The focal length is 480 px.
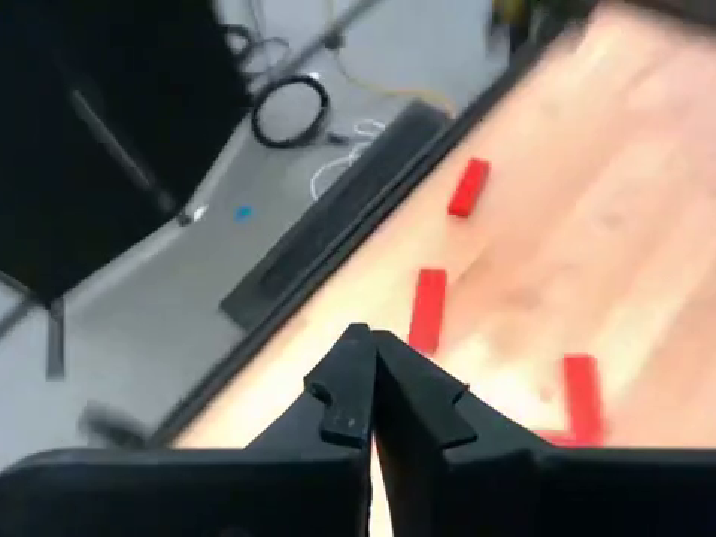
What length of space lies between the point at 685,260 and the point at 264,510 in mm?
587

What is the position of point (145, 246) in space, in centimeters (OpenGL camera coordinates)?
(-75.6, 7.6, -167.1)

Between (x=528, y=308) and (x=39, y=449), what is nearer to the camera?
(x=528, y=308)

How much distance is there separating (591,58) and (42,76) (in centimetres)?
113.2

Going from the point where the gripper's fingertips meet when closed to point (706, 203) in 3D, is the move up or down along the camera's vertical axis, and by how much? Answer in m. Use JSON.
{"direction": "up", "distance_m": 0.090}

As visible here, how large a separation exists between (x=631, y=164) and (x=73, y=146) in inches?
50.16

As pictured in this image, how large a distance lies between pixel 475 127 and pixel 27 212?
1233 mm

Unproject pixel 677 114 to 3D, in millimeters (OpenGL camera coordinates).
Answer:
(380, 184, -597)

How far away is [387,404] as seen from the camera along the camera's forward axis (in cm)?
8.7

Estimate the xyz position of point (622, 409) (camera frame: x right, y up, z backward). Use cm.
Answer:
(24.2, -13.0, -45.4)

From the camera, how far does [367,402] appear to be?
72 mm

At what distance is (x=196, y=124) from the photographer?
1.59m

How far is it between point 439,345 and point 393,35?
1835mm

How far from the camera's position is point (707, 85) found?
23.98 inches

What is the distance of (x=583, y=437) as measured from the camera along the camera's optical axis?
437 millimetres

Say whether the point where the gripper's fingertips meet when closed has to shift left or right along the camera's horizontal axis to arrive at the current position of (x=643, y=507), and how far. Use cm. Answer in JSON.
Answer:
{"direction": "right", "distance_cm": 1.8}

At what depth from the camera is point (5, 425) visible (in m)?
1.43

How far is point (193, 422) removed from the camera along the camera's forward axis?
19.48 inches

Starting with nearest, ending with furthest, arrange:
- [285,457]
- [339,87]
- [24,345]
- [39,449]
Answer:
[285,457] → [39,449] → [24,345] → [339,87]

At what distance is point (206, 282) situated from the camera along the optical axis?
1.57 m

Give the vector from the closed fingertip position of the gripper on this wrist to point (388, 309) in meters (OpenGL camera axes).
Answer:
(0.029, -0.024, -0.418)

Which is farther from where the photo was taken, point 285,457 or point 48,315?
point 48,315

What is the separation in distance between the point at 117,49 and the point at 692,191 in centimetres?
129.2

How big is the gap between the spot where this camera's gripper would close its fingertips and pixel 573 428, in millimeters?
407

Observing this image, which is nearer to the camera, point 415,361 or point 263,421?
point 415,361

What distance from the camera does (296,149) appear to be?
1783 mm

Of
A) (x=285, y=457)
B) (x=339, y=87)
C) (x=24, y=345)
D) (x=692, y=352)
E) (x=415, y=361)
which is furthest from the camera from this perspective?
(x=339, y=87)
